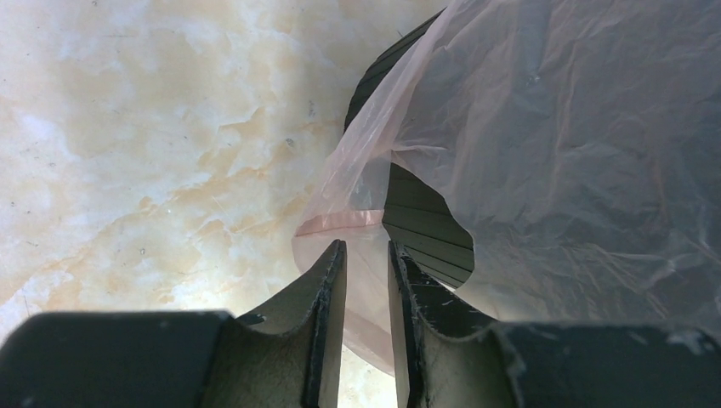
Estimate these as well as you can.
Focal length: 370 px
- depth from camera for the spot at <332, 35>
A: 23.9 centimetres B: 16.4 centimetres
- A
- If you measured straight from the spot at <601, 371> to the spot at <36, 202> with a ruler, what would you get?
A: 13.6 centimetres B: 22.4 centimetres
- B
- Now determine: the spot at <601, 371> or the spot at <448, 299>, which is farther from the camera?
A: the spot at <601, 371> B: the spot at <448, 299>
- B
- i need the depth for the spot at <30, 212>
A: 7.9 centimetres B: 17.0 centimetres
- B
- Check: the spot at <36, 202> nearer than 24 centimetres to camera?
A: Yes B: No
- A
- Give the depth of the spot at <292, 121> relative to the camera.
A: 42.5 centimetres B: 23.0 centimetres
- B
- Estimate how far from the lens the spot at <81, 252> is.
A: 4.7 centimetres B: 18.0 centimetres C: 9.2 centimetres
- B
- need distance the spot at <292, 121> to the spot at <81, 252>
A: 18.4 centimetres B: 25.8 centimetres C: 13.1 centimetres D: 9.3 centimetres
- C
